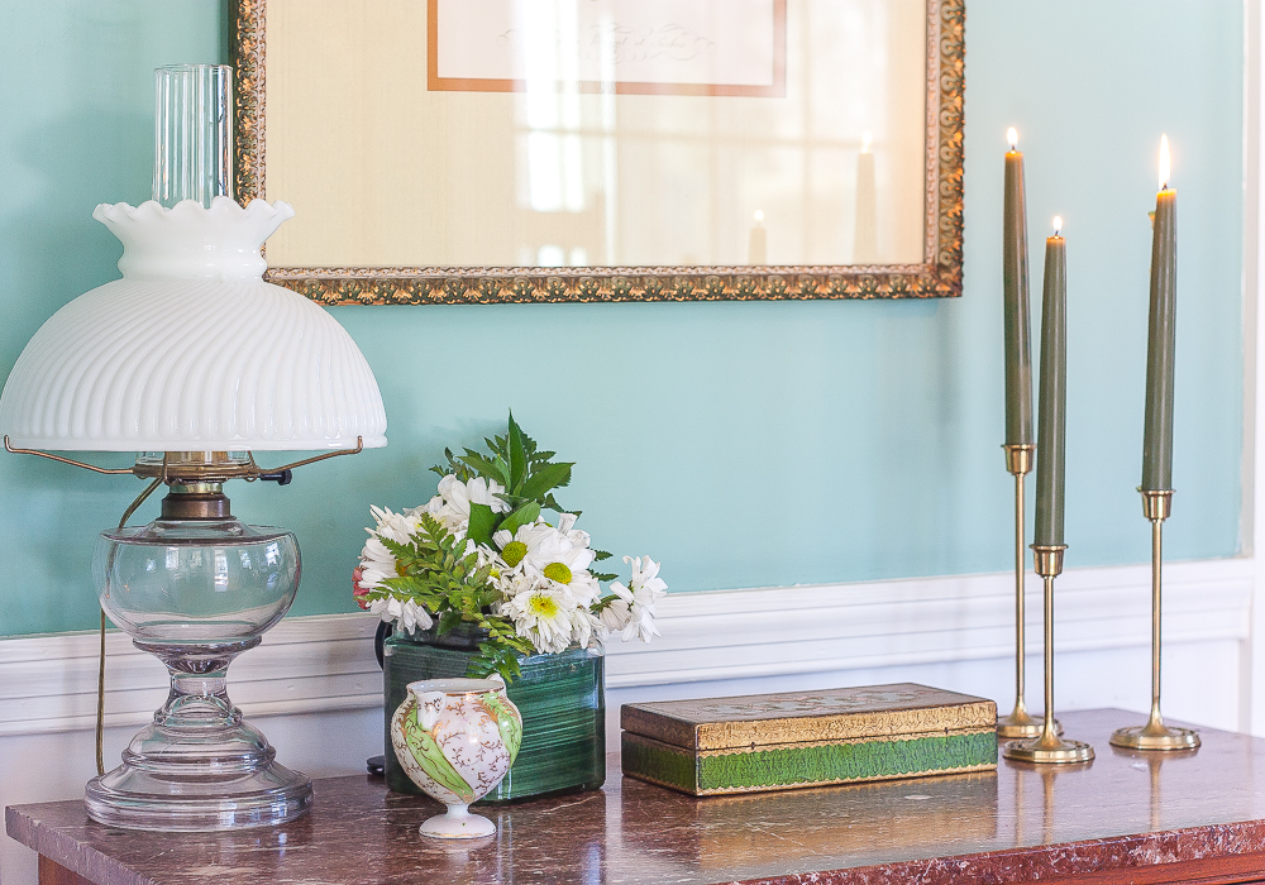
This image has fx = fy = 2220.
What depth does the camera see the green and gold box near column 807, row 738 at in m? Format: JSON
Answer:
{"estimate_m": 1.48}
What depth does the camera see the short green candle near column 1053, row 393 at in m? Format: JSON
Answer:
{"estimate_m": 1.62}
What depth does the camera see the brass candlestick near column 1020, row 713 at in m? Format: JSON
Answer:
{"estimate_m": 1.66}
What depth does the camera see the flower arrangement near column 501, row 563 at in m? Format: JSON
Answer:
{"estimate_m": 1.44}
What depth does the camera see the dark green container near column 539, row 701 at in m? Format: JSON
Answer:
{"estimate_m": 1.44}
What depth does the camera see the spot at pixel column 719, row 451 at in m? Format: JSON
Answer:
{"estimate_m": 1.68}
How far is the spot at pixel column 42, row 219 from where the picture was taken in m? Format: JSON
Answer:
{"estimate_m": 1.50}
